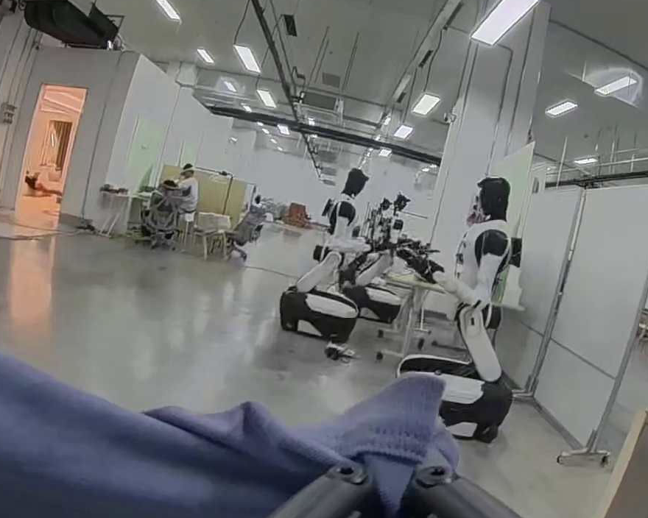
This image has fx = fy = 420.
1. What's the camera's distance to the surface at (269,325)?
Around 395.6 cm.
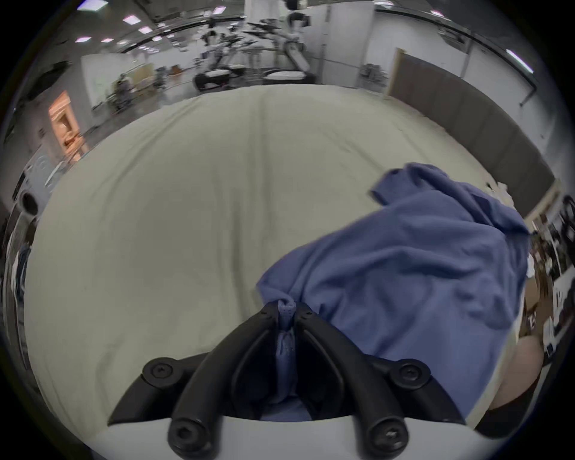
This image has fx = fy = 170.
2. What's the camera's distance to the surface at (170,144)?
Around 22.2 cm.
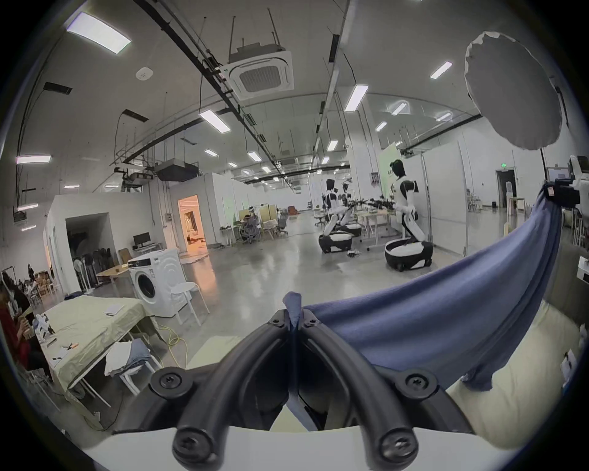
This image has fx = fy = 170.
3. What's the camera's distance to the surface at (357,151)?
Around 527.3 cm.
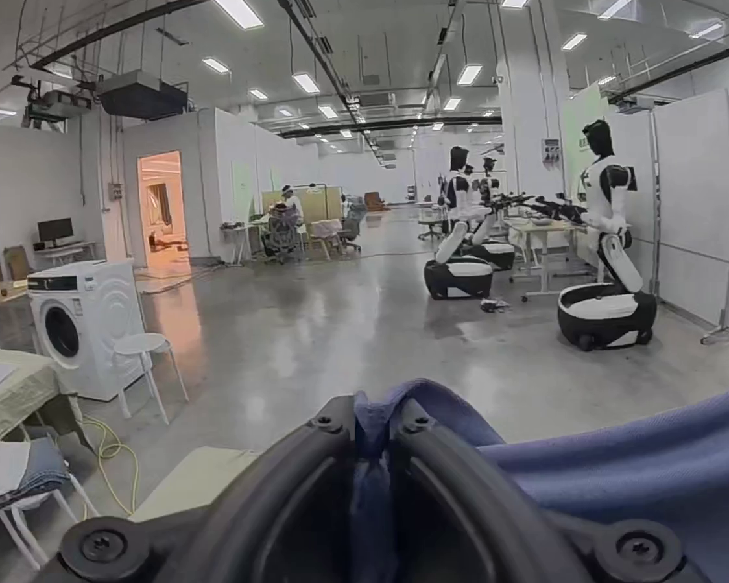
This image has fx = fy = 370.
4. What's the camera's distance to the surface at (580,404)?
Around 171.6 cm.
